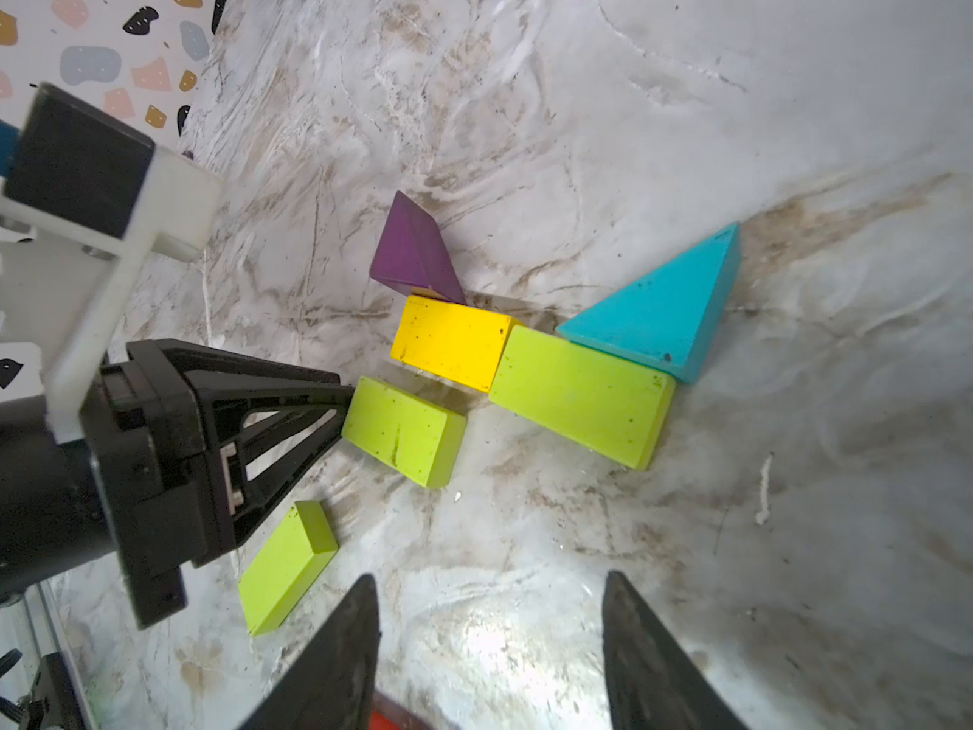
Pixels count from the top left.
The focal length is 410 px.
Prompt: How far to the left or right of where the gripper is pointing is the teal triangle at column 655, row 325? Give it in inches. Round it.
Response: 2 to the right

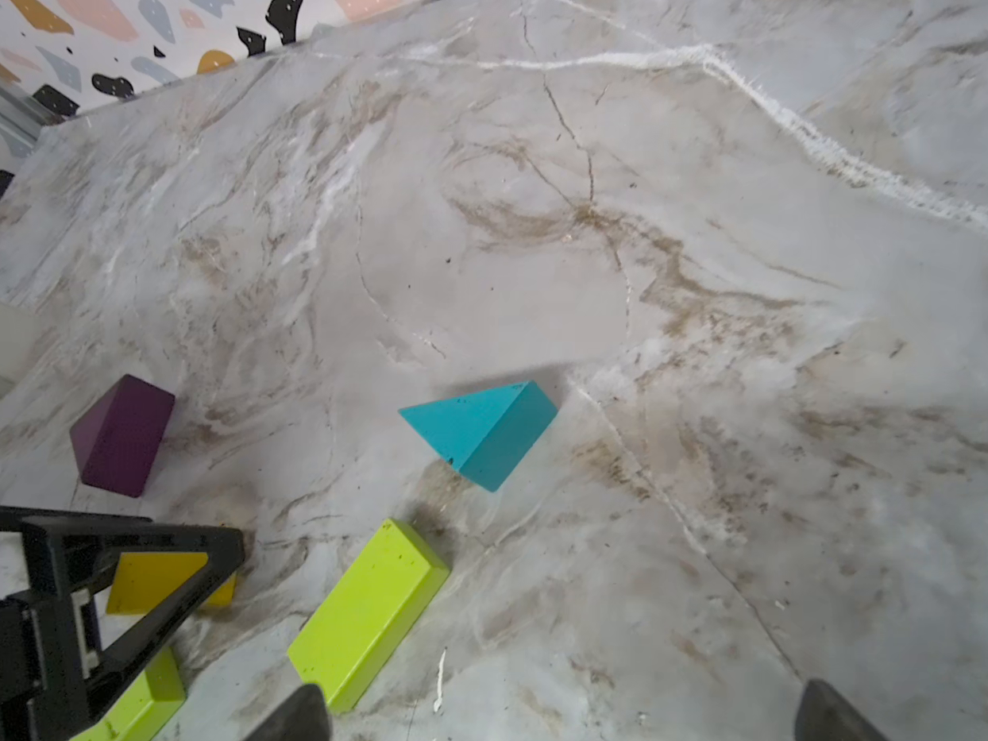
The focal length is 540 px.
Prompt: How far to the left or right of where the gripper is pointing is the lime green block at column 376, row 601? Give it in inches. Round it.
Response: 3 to the left

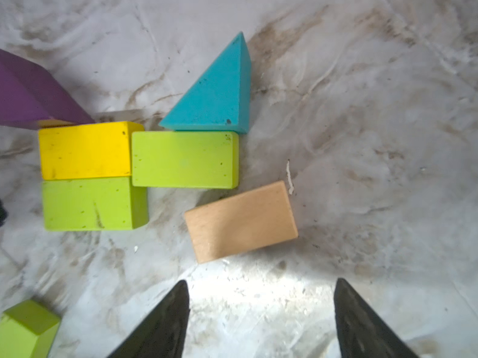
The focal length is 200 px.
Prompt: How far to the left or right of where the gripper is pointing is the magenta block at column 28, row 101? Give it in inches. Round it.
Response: 5 to the left

